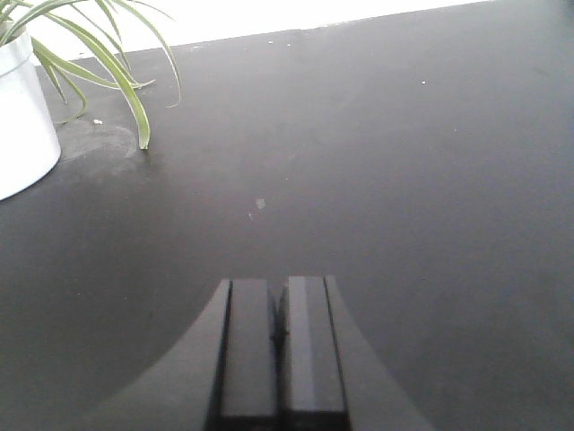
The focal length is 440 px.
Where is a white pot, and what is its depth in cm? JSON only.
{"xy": [29, 139], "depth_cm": 43.2}
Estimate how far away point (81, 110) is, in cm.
58.0
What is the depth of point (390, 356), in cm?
24.3
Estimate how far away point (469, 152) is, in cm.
39.1
